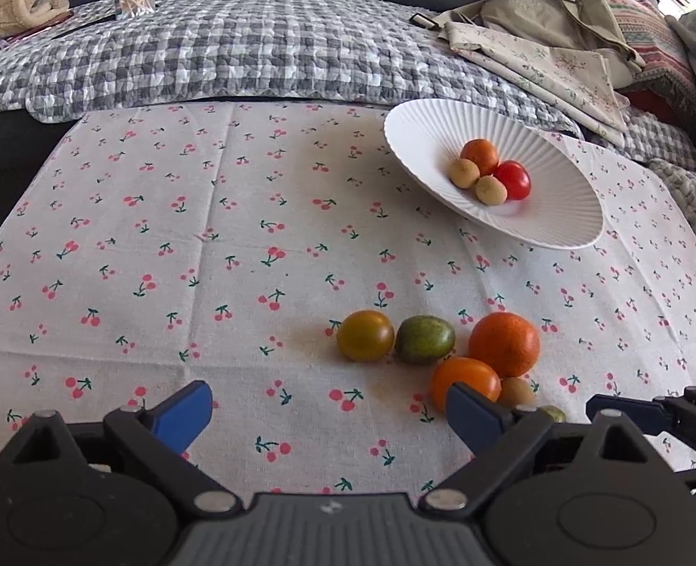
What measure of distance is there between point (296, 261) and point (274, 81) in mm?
248

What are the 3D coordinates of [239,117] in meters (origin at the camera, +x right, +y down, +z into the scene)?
(-0.111, -0.173, 0.371)

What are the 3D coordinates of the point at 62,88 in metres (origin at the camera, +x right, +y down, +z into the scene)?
(-0.346, -0.243, 0.342)

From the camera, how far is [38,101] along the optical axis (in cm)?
33.6

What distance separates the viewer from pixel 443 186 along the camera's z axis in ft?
1.018

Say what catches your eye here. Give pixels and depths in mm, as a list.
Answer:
- checked quilt [241, 54]: 381 mm

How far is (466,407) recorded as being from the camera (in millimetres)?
128

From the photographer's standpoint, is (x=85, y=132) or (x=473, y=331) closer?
(x=473, y=331)

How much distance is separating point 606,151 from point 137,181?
572mm

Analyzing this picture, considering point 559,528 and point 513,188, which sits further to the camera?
point 513,188

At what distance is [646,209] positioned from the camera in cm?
40.6

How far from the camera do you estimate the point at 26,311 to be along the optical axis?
0.198 metres

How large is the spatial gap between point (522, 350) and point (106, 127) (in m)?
0.429

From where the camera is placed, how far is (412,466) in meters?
0.186

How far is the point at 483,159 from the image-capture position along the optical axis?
0.329 m

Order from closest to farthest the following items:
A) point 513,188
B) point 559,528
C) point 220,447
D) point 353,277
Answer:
1. point 559,528
2. point 220,447
3. point 353,277
4. point 513,188

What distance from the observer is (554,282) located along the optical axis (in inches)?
11.42

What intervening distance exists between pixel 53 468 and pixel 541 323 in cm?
28.4
